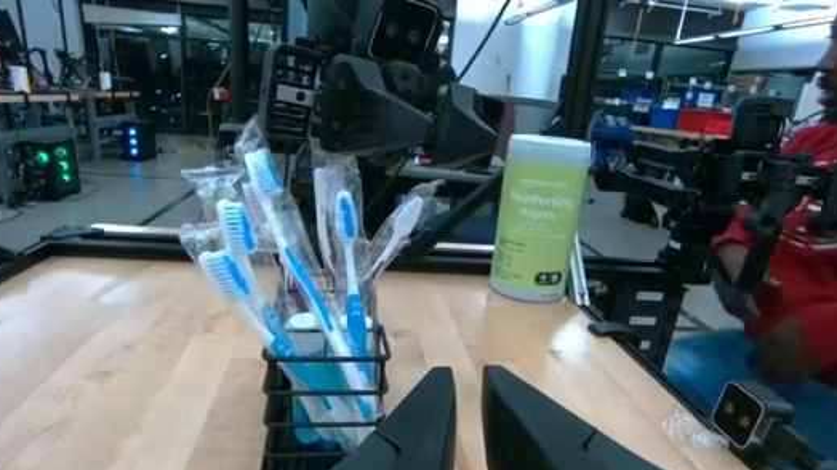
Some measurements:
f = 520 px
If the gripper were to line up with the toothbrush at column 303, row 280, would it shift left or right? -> Left
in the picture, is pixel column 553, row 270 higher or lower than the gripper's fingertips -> Higher
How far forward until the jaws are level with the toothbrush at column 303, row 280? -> Around 0.198 m
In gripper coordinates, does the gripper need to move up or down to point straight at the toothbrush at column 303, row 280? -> Down
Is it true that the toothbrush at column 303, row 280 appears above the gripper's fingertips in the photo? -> Yes
